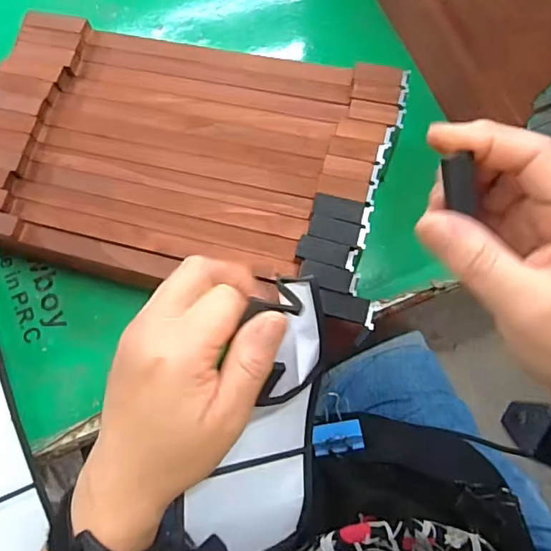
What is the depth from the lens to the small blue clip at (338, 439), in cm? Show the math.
Edge pixels: (312, 442), (362, 433)
Physical span parallel to the image plane ≈ 4.1 cm
Span in the image = √((362 − 312)² + (442 − 433)²) = 51 px
Focal length ≈ 520 px
Depth = focal length × physical span ÷ span in the image = 520 × 4.1 ÷ 51 = 41.8 cm
